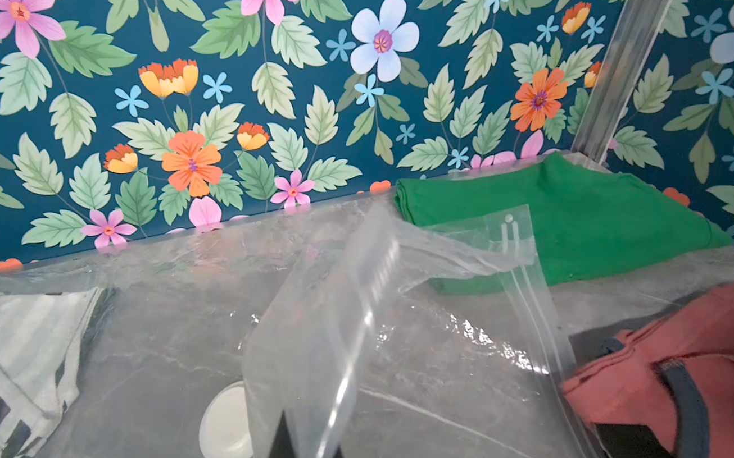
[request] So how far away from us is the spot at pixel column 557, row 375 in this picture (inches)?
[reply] Estimated at 13.3 in.
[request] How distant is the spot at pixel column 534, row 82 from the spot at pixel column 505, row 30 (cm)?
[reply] The distance is about 9.1 cm.
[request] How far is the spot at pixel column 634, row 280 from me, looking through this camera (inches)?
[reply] It's about 16.6 in away.
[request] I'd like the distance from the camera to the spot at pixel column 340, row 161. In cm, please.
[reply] Somewhere near 50.0 cm.
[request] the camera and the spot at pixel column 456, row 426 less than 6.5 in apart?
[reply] no
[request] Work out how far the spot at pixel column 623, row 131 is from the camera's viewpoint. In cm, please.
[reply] The depth is 58.9 cm.
